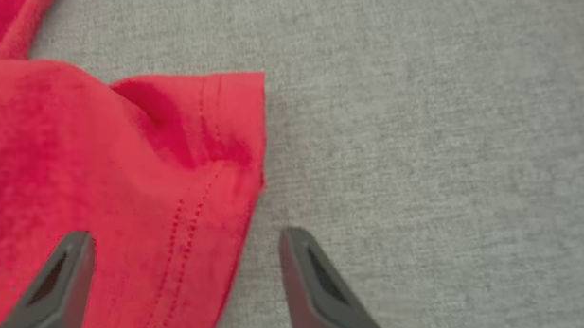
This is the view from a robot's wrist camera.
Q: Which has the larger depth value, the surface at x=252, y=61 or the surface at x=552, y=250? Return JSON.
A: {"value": "surface at x=252, y=61"}
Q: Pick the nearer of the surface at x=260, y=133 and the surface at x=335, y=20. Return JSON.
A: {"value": "surface at x=260, y=133"}
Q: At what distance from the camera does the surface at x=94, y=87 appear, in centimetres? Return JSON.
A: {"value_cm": 14.4}
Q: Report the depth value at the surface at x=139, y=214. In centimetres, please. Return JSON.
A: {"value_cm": 13.2}
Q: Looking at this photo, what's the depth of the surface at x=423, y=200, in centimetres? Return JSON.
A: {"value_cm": 14.7}
